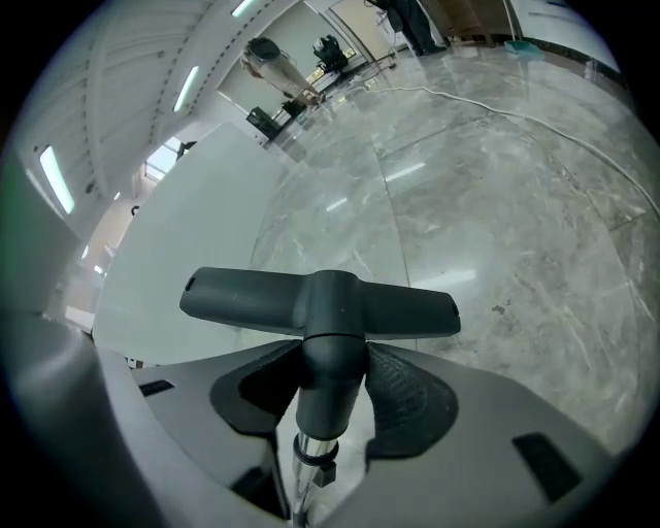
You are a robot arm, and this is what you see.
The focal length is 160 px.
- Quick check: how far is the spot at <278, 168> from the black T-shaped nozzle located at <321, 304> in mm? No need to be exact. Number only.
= 1308
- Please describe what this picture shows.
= A fisheye view shows a gripper with grey fingers and dark pads around a black T-shaped object on a metal shaft, above a glossy marbled floor in a bright indoor space with people in the background.
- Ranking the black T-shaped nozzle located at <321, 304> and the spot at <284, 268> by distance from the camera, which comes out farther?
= spot at <284, 268>
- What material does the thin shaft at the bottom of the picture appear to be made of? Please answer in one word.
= Metal
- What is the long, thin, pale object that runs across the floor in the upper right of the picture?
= It appears to be a white cable or cord.
